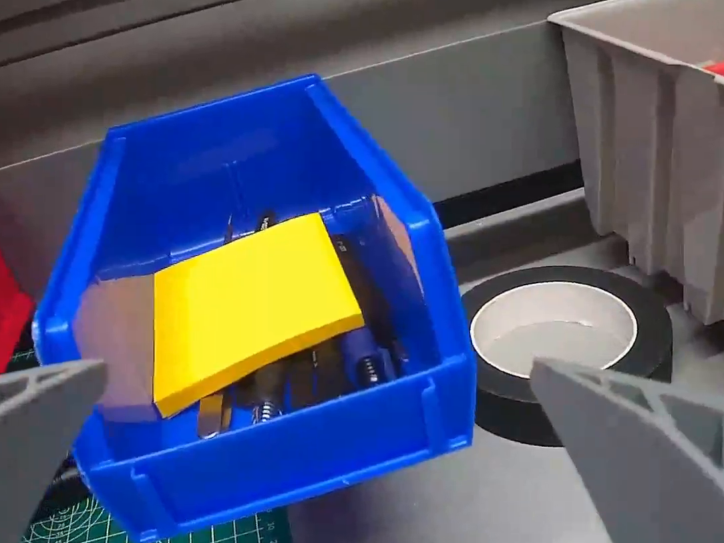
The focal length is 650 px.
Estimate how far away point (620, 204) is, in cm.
33.6
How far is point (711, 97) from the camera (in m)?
0.228
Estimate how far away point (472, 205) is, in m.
0.476
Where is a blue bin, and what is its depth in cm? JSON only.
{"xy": [177, 179], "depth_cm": 31.1}
